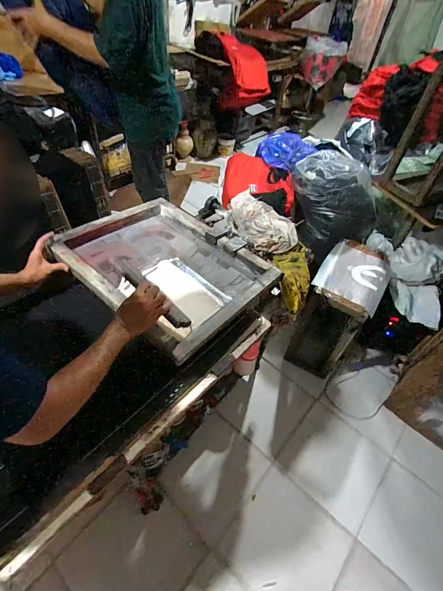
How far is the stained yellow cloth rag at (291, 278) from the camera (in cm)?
110.0
